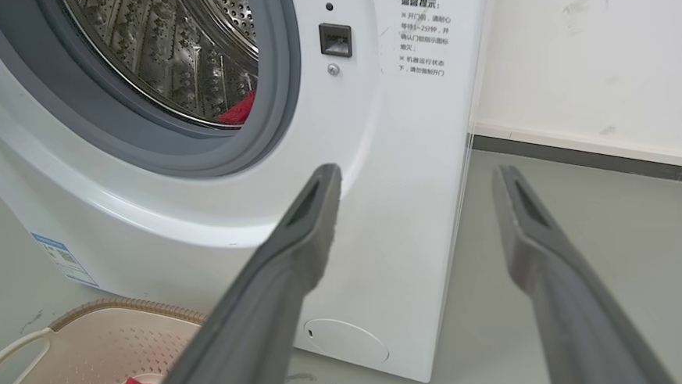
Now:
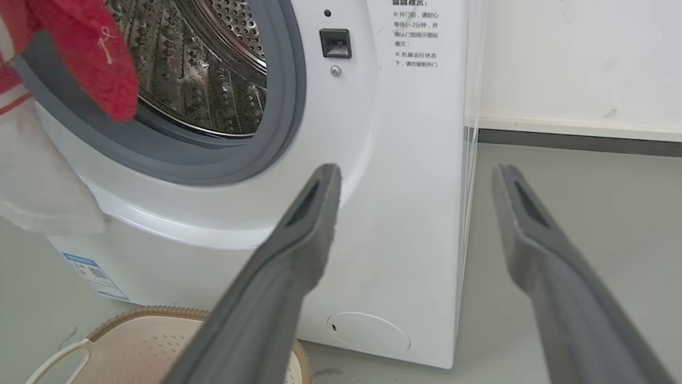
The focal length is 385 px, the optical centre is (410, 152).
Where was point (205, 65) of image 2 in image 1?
[196, 47]
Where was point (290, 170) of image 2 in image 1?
[276, 169]
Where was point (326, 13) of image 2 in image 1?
[328, 7]
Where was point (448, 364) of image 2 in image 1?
[426, 377]
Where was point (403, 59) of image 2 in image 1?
[408, 63]
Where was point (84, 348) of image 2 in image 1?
[45, 337]
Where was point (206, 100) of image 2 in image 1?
[195, 84]
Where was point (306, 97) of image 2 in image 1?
[299, 94]
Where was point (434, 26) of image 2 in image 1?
[445, 31]
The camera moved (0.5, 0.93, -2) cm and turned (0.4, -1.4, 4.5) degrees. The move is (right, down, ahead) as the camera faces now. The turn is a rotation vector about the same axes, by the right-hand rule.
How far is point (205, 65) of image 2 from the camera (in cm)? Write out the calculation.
Same point in image 1: (196, 47)
Lens distortion: small
Corrected for the turn = (196, 47) rotated by (-0.4, 1.4, -4.5) degrees = (201, 68)
Parallax in x = 201 - 205 = -4 px, too small to triangulate
Depth by eye ≈ 68.7 cm
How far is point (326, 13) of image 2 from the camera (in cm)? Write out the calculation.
Same point in image 1: (328, 7)
Lens distortion: small
Corrected for the turn = (328, 7) rotated by (-0.4, 1.4, -4.5) degrees = (327, 17)
Parallax in y = 17 - 13 = 4 px, too small to triangulate
Depth by eye ≈ 27.8 cm
